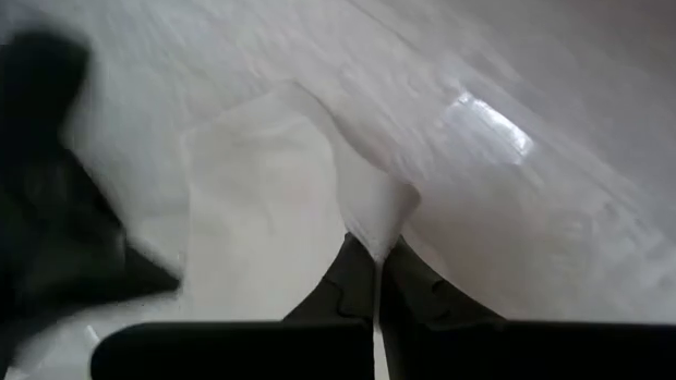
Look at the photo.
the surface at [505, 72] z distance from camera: 18 cm
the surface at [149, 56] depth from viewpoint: 27 cm
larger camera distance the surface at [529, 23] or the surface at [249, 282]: The surface at [249, 282]
